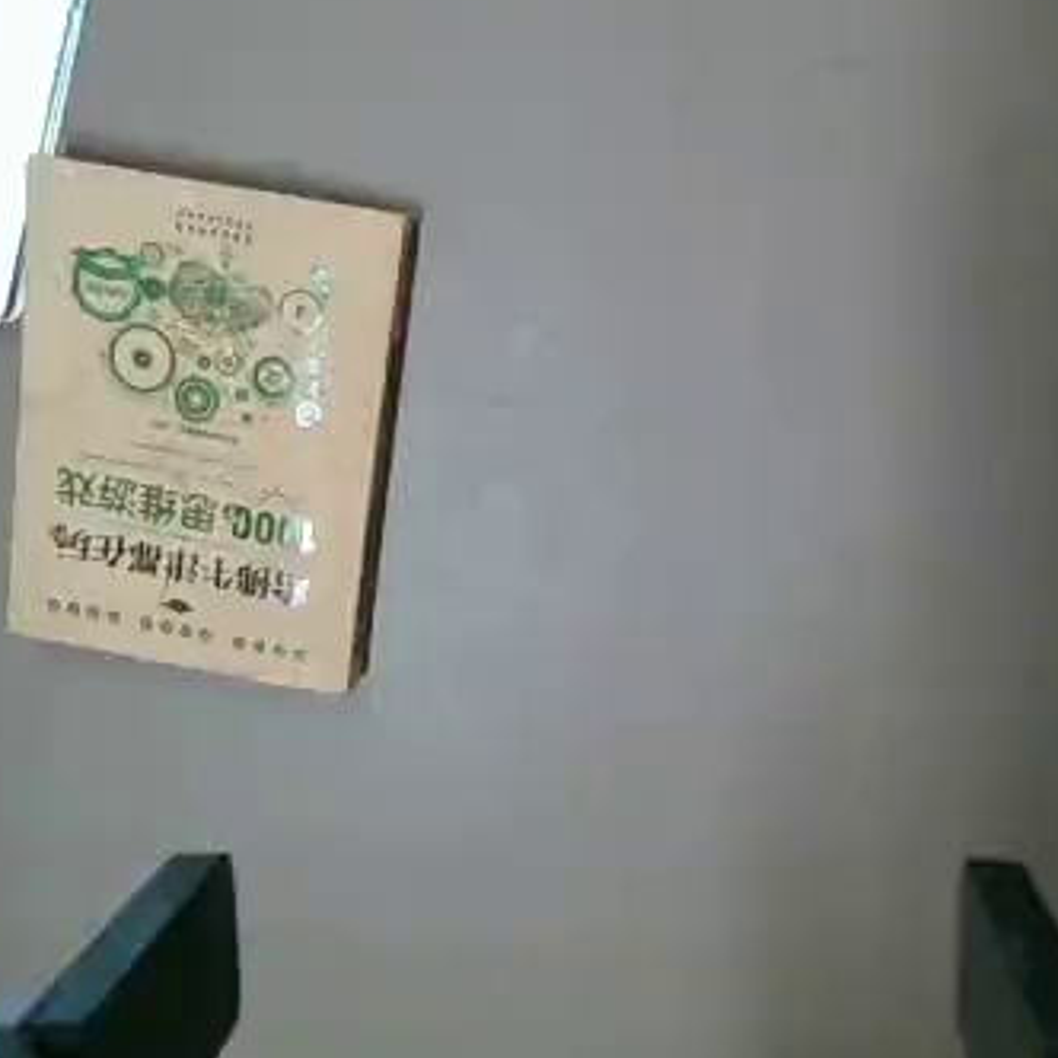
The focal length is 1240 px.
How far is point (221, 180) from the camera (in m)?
0.562
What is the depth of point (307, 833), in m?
0.627
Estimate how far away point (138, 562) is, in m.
0.587
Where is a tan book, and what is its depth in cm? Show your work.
Pixel: (208, 329)
Edge pixels: (169, 660), (223, 185)
Span in the image = sqrt((223 - 169)^2 + (660 - 185)^2) = 478 px
Physical span ≈ 22.8 cm
Depth = focal length * physical span / span in the image = 1240 * 22.8 / 478 = 59.1 cm
